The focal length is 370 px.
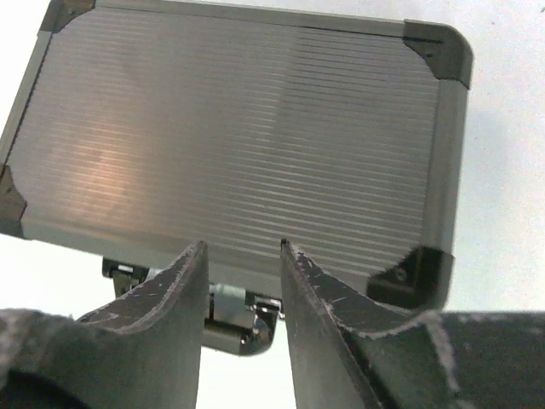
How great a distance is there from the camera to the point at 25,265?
1.123ft

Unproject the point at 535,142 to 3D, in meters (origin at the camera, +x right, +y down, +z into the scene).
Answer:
(0.230, -0.054, 0.338)

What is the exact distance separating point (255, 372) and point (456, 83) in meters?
0.269

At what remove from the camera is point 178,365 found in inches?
3.39

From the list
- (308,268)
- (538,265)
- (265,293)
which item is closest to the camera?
(308,268)

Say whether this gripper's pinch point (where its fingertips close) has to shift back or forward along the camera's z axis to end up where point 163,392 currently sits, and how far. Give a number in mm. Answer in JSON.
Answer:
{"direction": "back", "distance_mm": 78}

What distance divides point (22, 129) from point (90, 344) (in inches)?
11.15

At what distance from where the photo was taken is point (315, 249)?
9.11 inches

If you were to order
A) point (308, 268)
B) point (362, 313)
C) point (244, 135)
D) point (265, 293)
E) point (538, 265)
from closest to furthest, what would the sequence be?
point (362, 313) → point (308, 268) → point (265, 293) → point (244, 135) → point (538, 265)

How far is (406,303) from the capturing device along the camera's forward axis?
221 mm

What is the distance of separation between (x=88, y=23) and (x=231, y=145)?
159 millimetres

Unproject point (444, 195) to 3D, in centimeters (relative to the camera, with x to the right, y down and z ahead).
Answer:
(10.6, -0.6, 23.5)

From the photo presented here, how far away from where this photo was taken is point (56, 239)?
244mm

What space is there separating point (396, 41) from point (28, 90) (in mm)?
275

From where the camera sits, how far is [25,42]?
1.291 feet

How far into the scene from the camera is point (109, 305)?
0.257 feet

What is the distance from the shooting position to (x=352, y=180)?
0.787ft

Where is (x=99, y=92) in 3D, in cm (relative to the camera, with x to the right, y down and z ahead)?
(-12.9, -8.4, 26.3)

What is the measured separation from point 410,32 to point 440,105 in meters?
0.058

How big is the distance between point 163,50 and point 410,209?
20.8 centimetres

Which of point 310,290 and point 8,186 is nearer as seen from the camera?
point 310,290

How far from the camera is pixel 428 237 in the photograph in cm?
22.9

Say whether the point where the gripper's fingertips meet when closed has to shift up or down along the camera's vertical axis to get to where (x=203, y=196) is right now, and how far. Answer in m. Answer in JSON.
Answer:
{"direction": "up", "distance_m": 0.023}

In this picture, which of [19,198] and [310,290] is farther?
[19,198]

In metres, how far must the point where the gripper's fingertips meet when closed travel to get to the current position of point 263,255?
0.084

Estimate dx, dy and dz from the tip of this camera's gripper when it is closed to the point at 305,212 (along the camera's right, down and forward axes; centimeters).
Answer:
(3.2, -1.3, 8.8)
